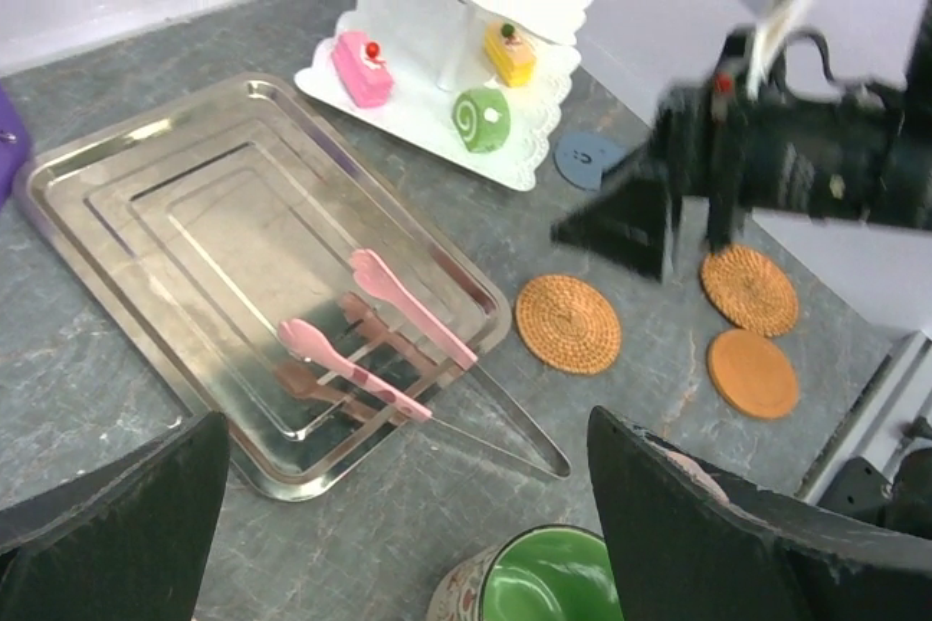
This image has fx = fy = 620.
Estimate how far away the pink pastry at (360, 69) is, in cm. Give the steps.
Physical span ≈ 4.5 cm
Opposite edges: (339, 78), (382, 60)
Span in pixels = sqrt((382 - 339)^2 + (78 - 60)^2) = 47 px
Distance = focal length * physical span / span in pixels = 620 * 4.5 / 47 = 59.4 cm
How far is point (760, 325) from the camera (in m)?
0.60
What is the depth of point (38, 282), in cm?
45.0
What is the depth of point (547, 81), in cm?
67.7
